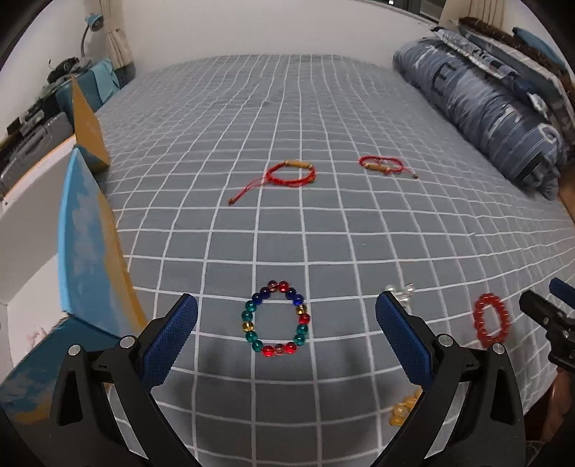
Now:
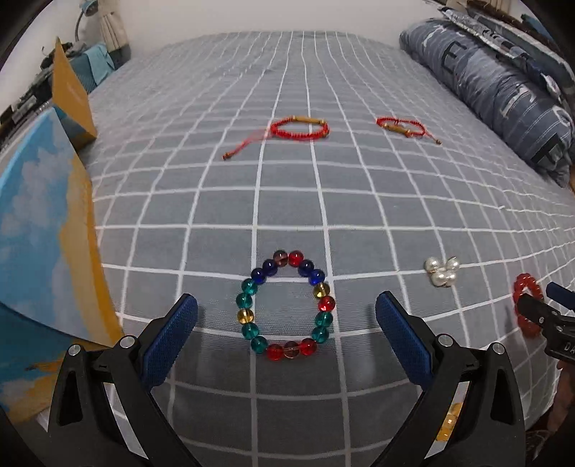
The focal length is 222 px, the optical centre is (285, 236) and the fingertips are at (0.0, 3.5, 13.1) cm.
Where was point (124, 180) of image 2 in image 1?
[145, 216]
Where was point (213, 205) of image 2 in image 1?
[222, 244]
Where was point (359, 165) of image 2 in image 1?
[338, 208]
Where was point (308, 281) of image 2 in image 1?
[292, 302]
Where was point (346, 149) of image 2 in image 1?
[329, 193]
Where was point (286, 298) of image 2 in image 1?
[276, 314]
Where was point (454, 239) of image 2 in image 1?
[415, 268]
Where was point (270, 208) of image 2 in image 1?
[265, 248]
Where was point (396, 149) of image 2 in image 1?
[373, 189]
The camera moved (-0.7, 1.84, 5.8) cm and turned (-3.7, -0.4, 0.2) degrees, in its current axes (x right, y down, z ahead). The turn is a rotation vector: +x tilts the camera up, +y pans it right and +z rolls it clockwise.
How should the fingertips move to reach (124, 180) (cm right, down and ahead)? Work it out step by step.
Match in image 1: (145, 216)
Lens distortion: too large to triangulate
Depth by eye ~ 18.7 cm
Right of the camera ~ -17.4 cm
Down from the camera ~ -6.0 cm
From the fingertips = (right, down, depth) - fingertips = (-17.4, -6.0, 18.7) - (0.0, 3.5, 13.1) = (-17.4, -9.5, 5.6) cm
Would the fingertips close on that exact spot? no
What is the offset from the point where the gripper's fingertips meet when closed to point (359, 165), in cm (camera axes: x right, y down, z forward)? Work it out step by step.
Match in image 1: (338, 208)
Lens distortion: too large to triangulate
Depth by eye ~ 20.0 cm
Right of the camera ~ 7.2 cm
Down from the camera ~ -6.9 cm
From the fingertips = (right, down, depth) - fingertips = (7.2, -6.9, 20.0) - (0.0, 3.5, 13.1) = (7.2, -10.4, 6.9) cm
Would the fingertips close on that exact spot? no
